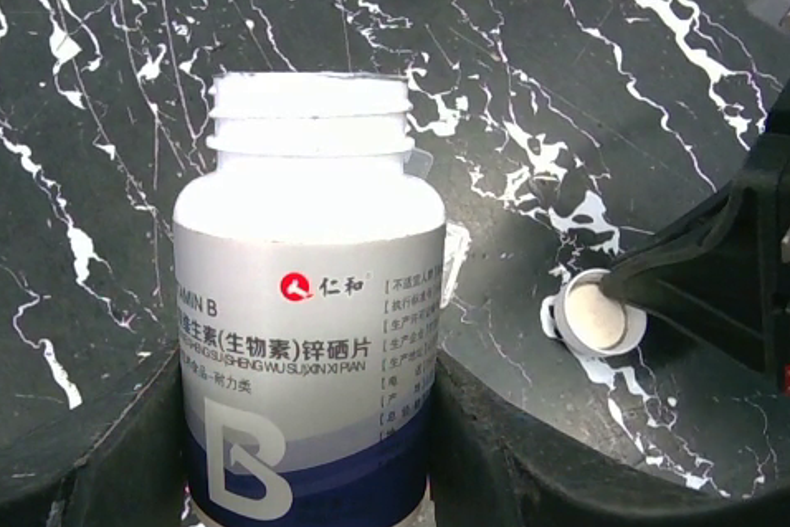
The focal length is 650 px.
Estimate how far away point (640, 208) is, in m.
0.31
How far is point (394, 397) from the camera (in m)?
0.11
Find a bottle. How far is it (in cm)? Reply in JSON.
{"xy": [308, 243], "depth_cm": 10.0}
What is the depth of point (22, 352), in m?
0.31
